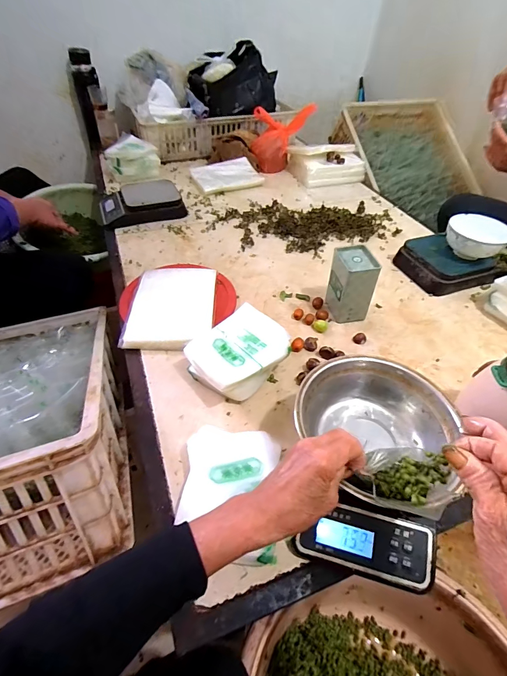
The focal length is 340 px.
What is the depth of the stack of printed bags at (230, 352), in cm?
54.4
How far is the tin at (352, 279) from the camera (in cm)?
64.3
